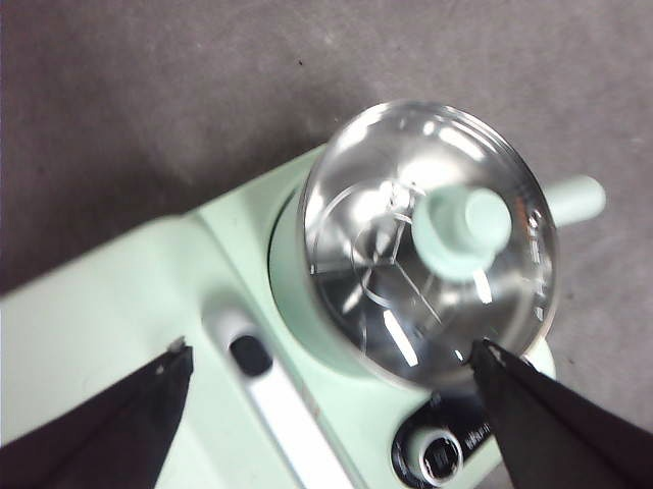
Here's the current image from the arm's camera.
- What's the distance from my viewpoint to the lid knob? Use a full sentence.
- Looking through the camera, the lid knob is about 8.4 inches away.
- For a straight-on approach to the lid knob, what lateral and vertical repositioning does the gripper need first? Use a full sentence.
- Aligning the claw with the lid knob in the gripper frame takes 2.3 inches right and 0.2 inches up.
